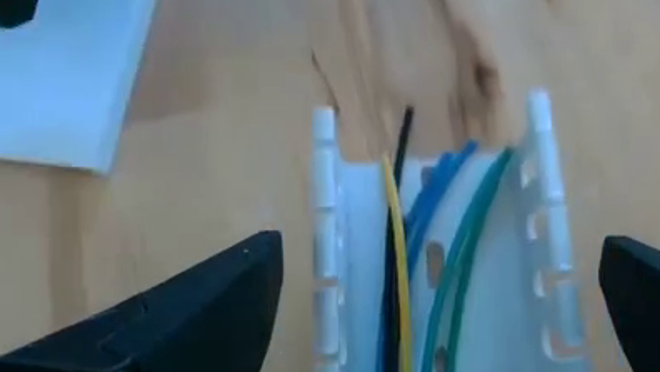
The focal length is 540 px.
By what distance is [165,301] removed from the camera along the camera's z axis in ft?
0.247

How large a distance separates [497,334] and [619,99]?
0.259 feet

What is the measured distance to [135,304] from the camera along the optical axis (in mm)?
75

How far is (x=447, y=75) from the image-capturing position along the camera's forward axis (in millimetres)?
163

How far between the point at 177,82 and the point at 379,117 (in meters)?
0.065

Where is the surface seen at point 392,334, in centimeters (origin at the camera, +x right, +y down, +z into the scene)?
(1.7, 4.0, 14.7)

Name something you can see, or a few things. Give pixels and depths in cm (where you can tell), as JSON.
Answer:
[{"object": "slotted channel", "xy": [550, 244], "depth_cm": 14.6}, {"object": "cables", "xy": [460, 261]}]

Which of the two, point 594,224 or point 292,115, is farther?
point 292,115

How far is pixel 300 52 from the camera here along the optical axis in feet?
0.563

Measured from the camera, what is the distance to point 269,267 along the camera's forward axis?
0.317 feet

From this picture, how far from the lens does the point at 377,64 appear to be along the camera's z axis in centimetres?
16.7

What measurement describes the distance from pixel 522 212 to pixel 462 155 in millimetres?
24

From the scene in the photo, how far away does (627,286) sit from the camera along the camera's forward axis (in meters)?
0.090

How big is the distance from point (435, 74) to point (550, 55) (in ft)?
0.119

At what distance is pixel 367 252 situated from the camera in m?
0.154

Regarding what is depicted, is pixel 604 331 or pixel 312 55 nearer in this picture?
pixel 604 331

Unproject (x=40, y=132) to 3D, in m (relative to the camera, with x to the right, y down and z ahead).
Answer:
(-0.088, -0.017, 0.176)

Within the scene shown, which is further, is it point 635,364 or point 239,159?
point 239,159
